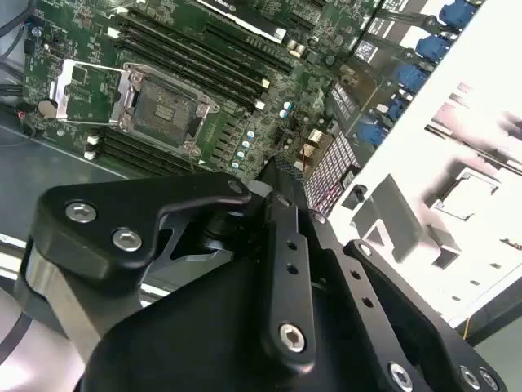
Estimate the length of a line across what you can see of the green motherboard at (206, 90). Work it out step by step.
Physical span ≈ 31.6 cm
Edge pixels: (24, 90), (327, 90)
Apparent span = 327 − 24 = 303 px
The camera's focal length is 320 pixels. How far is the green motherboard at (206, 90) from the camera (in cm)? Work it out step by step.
Distance from the camera = focal length × physical span ÷ apparent span = 320 × 31.6 ÷ 303 = 33.4 cm
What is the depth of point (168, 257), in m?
0.101
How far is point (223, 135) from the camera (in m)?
0.349
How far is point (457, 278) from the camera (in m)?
0.480
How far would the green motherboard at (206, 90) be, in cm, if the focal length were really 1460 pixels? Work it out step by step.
Distance from the camera = focal length × physical span ÷ apparent span = 1460 × 31.6 ÷ 303 = 152.3 cm
